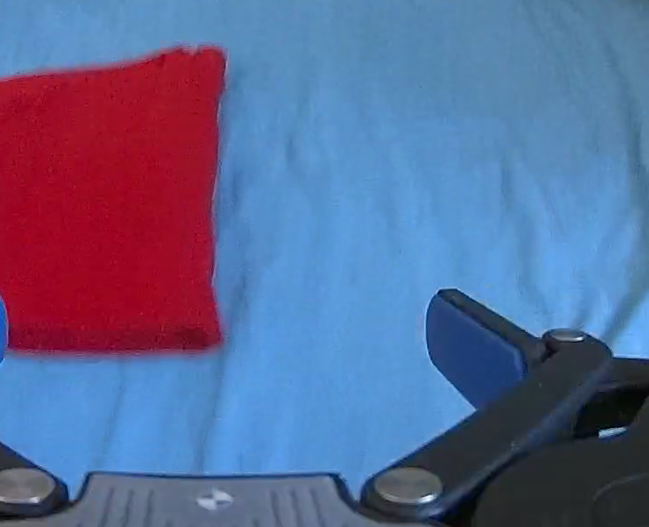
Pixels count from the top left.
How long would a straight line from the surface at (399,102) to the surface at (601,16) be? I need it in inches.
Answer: Estimated: 12.0 in.
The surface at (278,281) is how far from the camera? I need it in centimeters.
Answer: It's roughly 45.4 cm from the lens.
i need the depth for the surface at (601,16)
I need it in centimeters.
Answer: Its depth is about 67.2 cm.
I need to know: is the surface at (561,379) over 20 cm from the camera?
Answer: no
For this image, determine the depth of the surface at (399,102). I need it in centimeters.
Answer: The surface at (399,102) sits about 57.2 cm away.
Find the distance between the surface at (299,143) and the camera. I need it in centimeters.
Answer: Roughly 53.4 cm.
